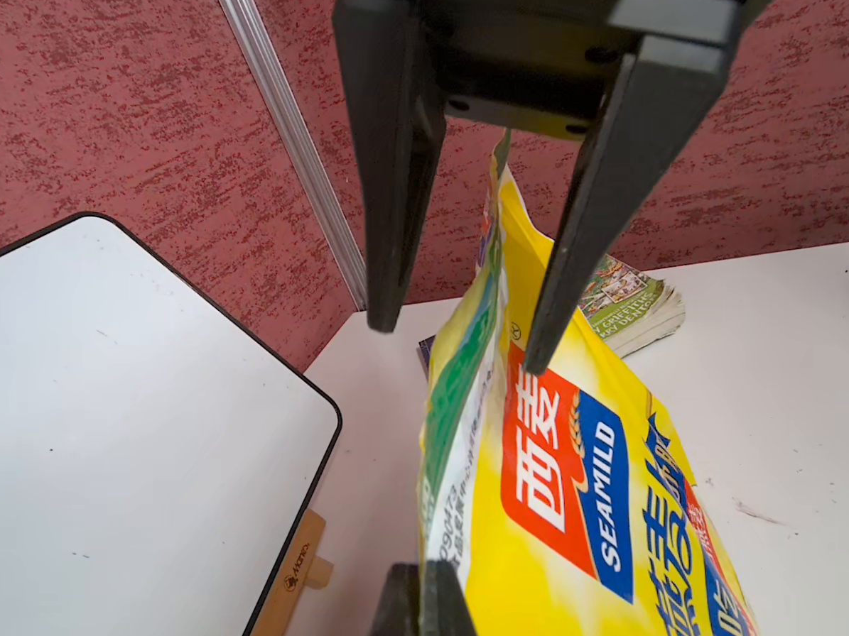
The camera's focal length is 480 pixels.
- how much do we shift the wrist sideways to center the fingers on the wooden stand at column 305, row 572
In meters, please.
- Left 0.088m.
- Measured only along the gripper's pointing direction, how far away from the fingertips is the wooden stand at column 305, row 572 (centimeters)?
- 17.9cm.
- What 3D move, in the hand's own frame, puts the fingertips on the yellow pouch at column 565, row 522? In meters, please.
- Right 0.046m / down 0.038m / forward 0.047m.
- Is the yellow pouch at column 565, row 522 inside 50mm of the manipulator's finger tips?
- No.
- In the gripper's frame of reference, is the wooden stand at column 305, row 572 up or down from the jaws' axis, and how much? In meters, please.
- Down 0.241m.
